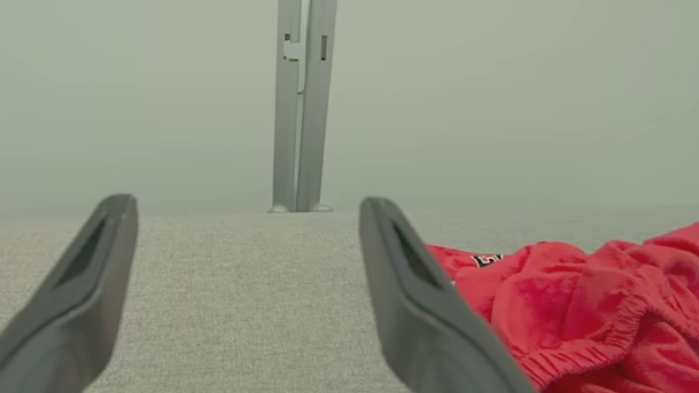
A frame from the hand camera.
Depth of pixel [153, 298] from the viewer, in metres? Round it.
0.38 metres

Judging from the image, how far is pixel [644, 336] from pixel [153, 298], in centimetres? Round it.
29 centimetres

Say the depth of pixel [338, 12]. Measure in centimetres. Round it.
79 centimetres

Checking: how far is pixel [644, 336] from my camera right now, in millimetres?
299 millimetres

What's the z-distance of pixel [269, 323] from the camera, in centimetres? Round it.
37 centimetres

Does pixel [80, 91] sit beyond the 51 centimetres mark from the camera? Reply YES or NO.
YES

